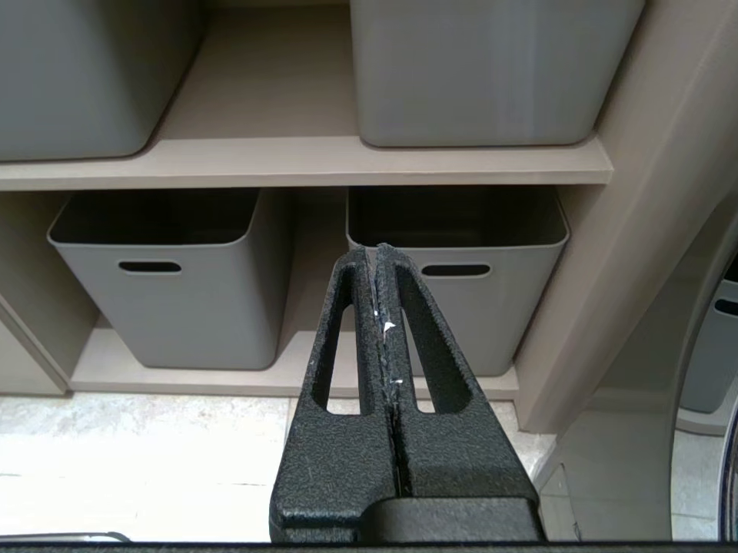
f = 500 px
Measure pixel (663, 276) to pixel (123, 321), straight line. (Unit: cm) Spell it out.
Sixty-eight centimetres
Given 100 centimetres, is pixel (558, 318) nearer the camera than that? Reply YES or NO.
YES
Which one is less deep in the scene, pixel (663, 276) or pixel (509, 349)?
Pixel (663, 276)
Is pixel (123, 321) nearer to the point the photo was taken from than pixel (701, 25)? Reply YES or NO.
NO
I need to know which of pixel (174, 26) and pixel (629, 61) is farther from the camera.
Pixel (174, 26)
